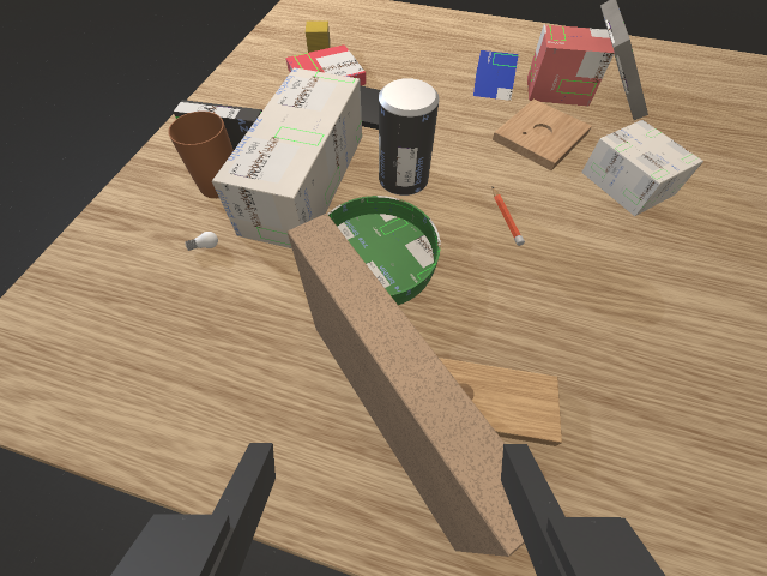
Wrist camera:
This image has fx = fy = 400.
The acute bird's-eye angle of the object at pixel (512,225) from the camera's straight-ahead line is 13°.
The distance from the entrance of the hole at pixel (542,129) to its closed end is 5mm.
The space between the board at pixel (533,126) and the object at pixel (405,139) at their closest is 122mm.
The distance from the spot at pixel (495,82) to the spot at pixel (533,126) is 117mm.
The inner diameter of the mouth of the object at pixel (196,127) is 58mm.
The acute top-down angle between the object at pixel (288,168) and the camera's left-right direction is 74°.
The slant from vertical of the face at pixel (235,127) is 0°.
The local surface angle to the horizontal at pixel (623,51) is 89°.
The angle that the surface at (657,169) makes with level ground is 0°.
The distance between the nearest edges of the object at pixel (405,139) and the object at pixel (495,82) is 191mm.
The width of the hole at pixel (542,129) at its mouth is 27mm.
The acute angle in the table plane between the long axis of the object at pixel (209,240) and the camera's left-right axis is 21°.
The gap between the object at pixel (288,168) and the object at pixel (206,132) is 31mm.
